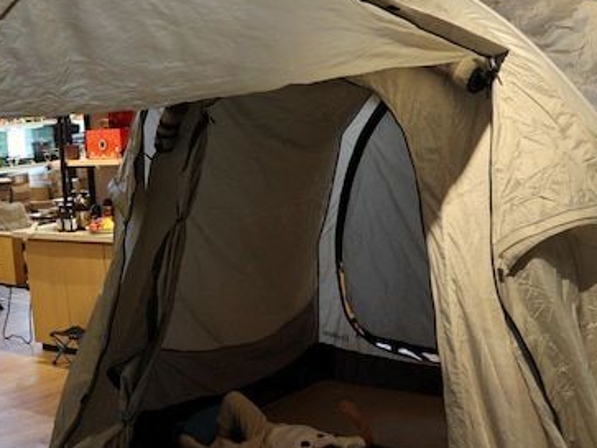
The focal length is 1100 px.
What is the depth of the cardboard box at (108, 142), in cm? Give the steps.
Opposite edges: (84, 144), (125, 144)
True span ≈ 26.8 cm
Apparent span = 125 - 84 = 41 px
Depth = focal length * true span / apparent span = 1100 * 26.8 / 41 = 719.0 cm
